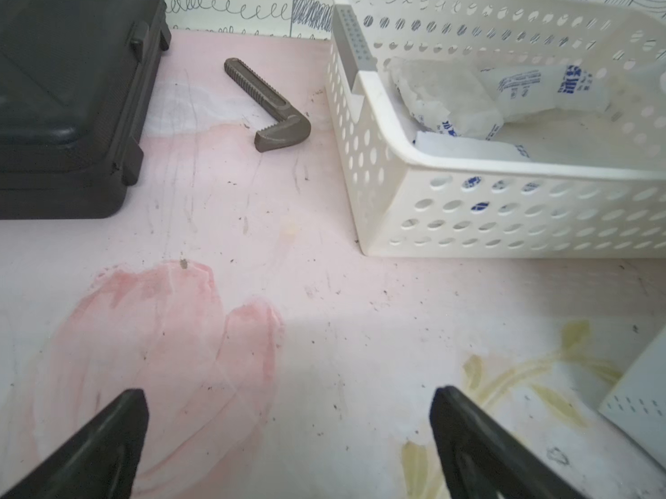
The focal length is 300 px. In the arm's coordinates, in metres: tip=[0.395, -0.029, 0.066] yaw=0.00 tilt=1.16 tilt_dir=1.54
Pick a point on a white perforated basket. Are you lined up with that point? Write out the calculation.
White perforated basket: pixel (622, 188)
Where the gripper would land, going straight down: (280, 432)
Gap right in the picture ≈ 0.155 m
Gap up in the picture ≈ 0.084 m
Picture right, in the arm's axes = (cos(yaw), sin(yaw)) = (cos(0.00), sin(0.00)) = (1.000, 0.000)
Picture up, in the arm's axes = (-sin(yaw), cos(yaw)) = (0.000, 1.000)
Move = gap right × picture right + gap up × picture up = 0.155 × (1.000, 0.000) + 0.084 × (0.000, 1.000) = (0.155, 0.084) m
Target = tip + move = (0.395, -0.029) + (0.155, 0.084) = (0.550, 0.055) m
Distance to move = √(0.155² + 0.084²) = 0.176 m
Lined up (within 0.02 m)? 0.176 ≥ 0.02, so no
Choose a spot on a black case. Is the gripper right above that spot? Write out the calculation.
Black case: pixel (12, 62)
Where the gripper would land, going straight down: (280, 432)
Gap right in the picture ≈ -0.145 m
Gap up in the picture ≈ 0.141 m
Picture right, in the arm's axes = (cos(yaw), sin(yaw)) = (cos(0.00), sin(0.00)) = (1.000, 0.000)
Picture up, in the arm's axes = (-sin(yaw), cos(yaw)) = (0.000, 1.000)
Move = gap right × picture right + gap up × picture up = -0.145 × (1.000, 0.000) + 0.141 × (0.000, 1.000) = (-0.145, 0.141) m
Target = tip + move = (0.395, -0.029) + (-0.145, 0.141) = (0.250, 0.112) m
Distance to move = √((-0.145)² + 0.141²) = 0.202 m
Lined up (within 0.02 m)? 0.202 ≥ 0.02, so no
